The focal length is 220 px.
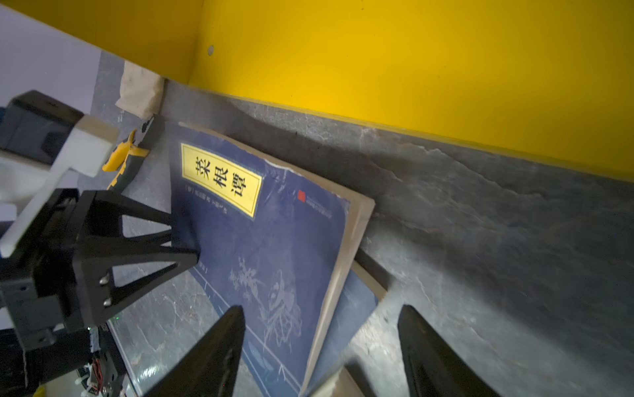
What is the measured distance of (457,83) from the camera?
114 millimetres

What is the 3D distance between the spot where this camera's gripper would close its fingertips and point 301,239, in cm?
5.4

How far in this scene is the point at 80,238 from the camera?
0.157 meters

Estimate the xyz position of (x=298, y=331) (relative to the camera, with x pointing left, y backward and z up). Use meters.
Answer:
(0.014, -0.146, -0.086)

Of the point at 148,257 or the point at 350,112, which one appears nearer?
the point at 350,112

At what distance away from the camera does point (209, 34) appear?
0.723ft

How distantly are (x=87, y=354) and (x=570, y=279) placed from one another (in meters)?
0.565

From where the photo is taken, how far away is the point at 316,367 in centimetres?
15.0

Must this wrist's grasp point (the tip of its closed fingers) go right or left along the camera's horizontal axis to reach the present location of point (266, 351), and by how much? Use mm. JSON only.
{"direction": "left", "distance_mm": 38}

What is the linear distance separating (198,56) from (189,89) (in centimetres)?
4.4

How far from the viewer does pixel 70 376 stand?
1.432ft

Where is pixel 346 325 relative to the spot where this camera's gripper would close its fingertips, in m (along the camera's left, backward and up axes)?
(-0.018, -0.048, -0.030)

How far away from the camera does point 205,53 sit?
0.224 m

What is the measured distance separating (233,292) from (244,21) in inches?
8.66

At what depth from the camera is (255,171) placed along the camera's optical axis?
0.533 ft

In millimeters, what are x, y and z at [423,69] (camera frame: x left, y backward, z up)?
(-57, -123, 63)

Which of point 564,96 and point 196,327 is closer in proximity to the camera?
point 564,96

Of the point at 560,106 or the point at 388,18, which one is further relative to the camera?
the point at 388,18

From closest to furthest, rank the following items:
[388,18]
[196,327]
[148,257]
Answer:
[388,18], [148,257], [196,327]

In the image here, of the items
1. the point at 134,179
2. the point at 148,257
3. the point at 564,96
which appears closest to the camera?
the point at 564,96

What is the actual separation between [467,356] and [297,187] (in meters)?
0.128

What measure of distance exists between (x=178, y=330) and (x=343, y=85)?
301mm

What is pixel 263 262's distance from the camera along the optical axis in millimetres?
163

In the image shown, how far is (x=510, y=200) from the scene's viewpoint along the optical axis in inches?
4.36

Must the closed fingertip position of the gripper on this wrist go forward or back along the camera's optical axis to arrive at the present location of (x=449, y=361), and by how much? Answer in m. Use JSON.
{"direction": "back", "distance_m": 0.028}

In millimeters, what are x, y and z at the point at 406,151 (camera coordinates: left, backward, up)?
(-53, -136, 23)

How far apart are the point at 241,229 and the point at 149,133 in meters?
0.211
